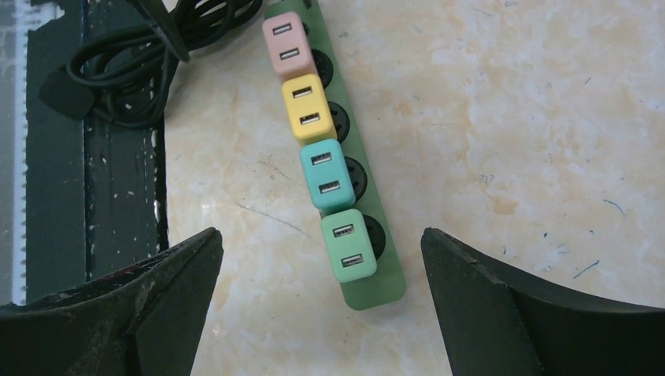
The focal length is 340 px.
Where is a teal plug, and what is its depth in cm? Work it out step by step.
Position in the image: (321, 156)
Endpoints: (317, 142), (337, 211)
Size in the image = sqrt((337 - 317)^2 + (211 - 142)^2) = 72 px
True size: about 4.3 cm
Depth = focal length * true size / size in the image = 340 * 4.3 / 72 = 20.3 cm
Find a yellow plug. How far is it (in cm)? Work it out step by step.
Position in the image: (310, 117)
Endpoints: (298, 77), (317, 141)
Size in the image = sqrt((317 - 298)^2 + (141 - 77)^2) = 67 px
True size: about 4.2 cm
Depth = focal length * true size / size in the image = 340 * 4.2 / 67 = 21.3 cm
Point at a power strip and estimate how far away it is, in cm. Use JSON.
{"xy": [375, 290], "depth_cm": 25.4}
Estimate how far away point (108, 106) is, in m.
0.296
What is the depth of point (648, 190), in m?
0.262
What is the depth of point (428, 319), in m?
0.262
